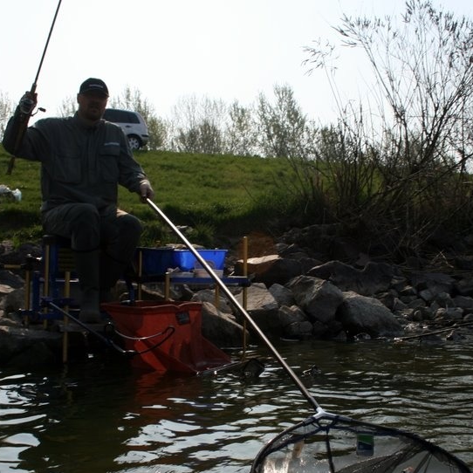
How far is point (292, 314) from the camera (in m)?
10.21
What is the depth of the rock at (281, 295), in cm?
1085.9
